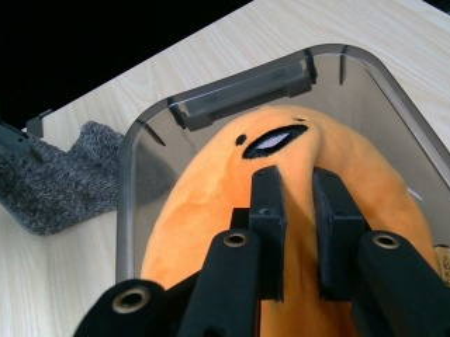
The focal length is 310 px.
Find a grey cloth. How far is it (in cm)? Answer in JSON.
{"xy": [56, 193], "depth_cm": 29.7}
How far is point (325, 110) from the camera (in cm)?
22.3
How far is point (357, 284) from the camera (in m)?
0.073
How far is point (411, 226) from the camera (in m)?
0.105
